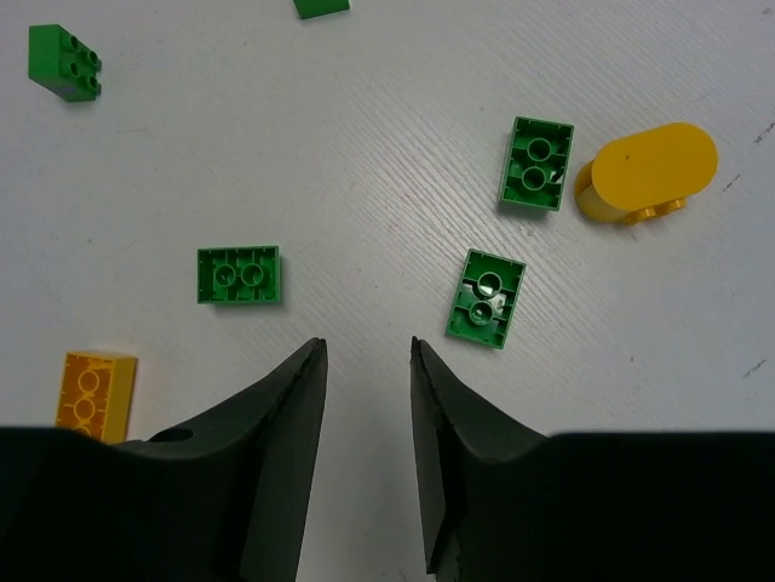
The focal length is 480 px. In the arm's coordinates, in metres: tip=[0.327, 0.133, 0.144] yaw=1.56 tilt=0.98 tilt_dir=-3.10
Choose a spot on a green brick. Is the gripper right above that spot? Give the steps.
Green brick: at (488, 290)
Spot straight below the gripper: (395, 347)
Gap right in the image ~ 0.053 m
Gap up in the image ~ 0.032 m
Image right, in the arm's axes = (cos(yaw), sin(yaw)) = (cos(1.56), sin(1.56)) = (0.011, 1.000)
Image up, in the arm's axes = (-sin(yaw), cos(yaw)) = (-1.000, 0.011)
Move = gap right * image right + gap up * image up = 0.053 * (0.011, 1.000) + 0.032 * (-1.000, 0.011) = (-0.031, 0.053) m
Goal = tip + move = (0.327, 0.133) + (-0.031, 0.053) = (0.296, 0.186) m
Length of the move = sqrt((-0.031)**2 + 0.053**2) = 0.061 m
Lined up (within 0.02 m)? 0.061 >= 0.02, so no
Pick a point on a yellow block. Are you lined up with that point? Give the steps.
Yellow block: at (98, 381)
Spot straight below the gripper: (395, 347)
Gap right in the image ~ -0.172 m
Gap up in the image ~ -0.022 m
Image right, in the arm's axes = (cos(yaw), sin(yaw)) = (cos(1.56), sin(1.56)) = (0.011, 1.000)
Image up, in the arm's axes = (-sin(yaw), cos(yaw)) = (-1.000, 0.011)
Move = gap right * image right + gap up * image up = -0.172 * (0.011, 1.000) + (-0.022) * (-1.000, 0.011) = (0.020, -0.172) m
Goal = tip + move = (0.327, 0.133) + (0.020, -0.172) = (0.347, -0.039) m
Length of the move = sqrt(0.020**2 + (-0.172)**2) = 0.173 m
Lined up (within 0.02 m)? 0.173 >= 0.02, so no
